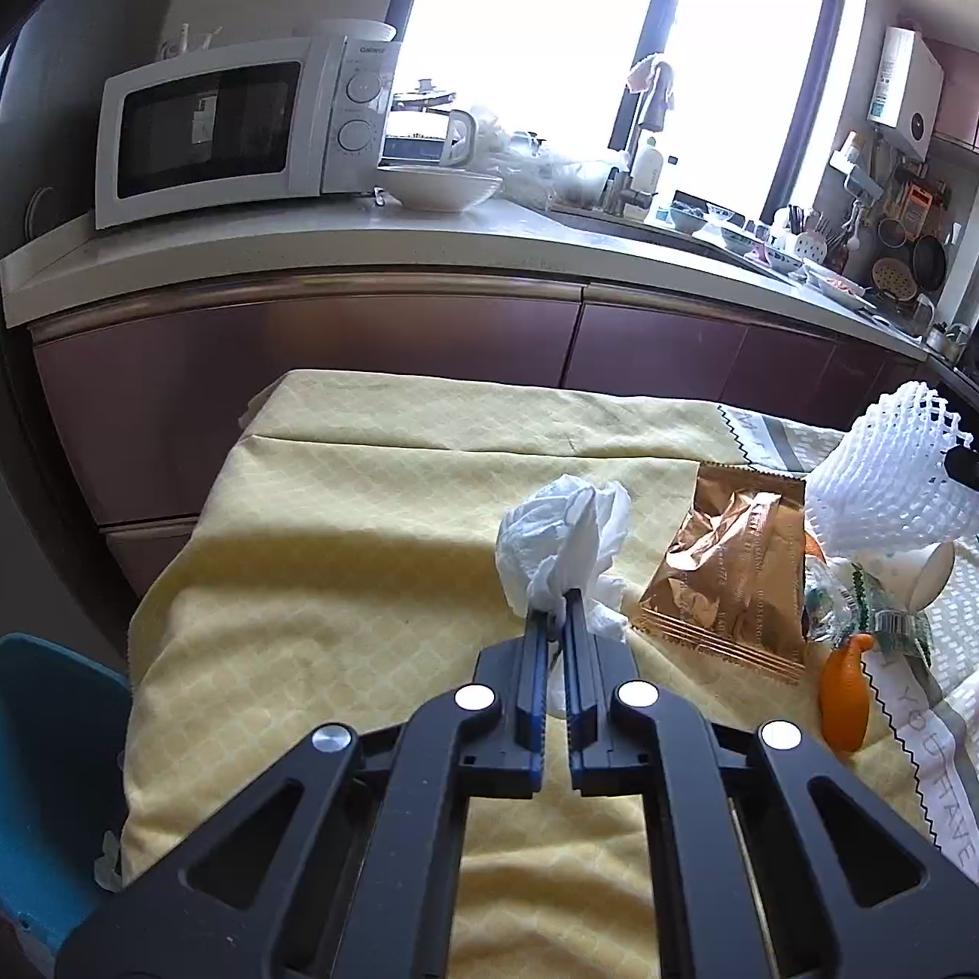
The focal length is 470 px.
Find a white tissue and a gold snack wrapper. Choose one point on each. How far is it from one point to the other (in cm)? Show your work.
White tissue: at (560, 541), depth ≈ 12.7 cm
Gold snack wrapper: at (724, 593), depth ≈ 17.9 cm
Difference in the image plane ≈ 7.5 cm
Depth difference = 17.9 − 12.7 = 5.2 cm
Distance = √(difference in the image plane² + depth difference²) = √(7.5² + 5.2²) = 9.1 cm
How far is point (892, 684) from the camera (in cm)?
20.7
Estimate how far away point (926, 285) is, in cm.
132.9
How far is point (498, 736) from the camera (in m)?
0.073
